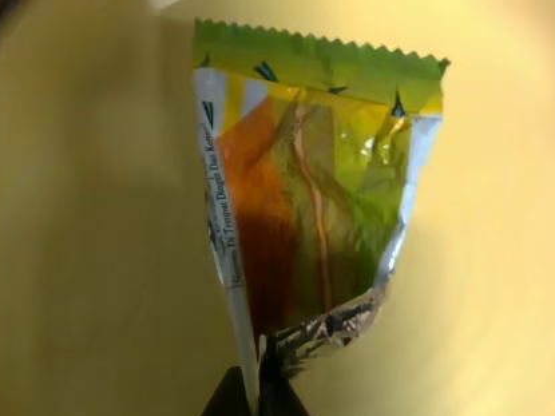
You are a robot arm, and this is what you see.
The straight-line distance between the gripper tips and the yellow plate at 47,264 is 2.4 inches.
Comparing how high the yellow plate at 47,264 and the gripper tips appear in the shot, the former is higher.
